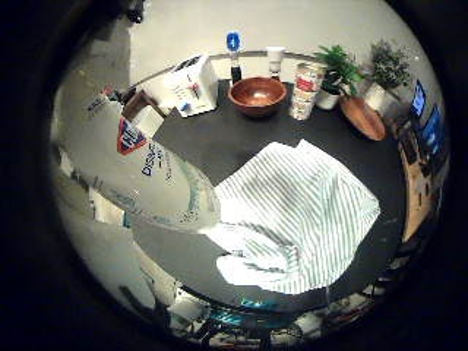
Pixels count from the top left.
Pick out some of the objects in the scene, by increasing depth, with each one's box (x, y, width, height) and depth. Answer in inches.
white tube: [266, 47, 19, 29], 11.6 in
white toaster: [165, 54, 53, 63], 11.9 in
brown wooden bowl: [228, 78, 59, 39], 16.0 in

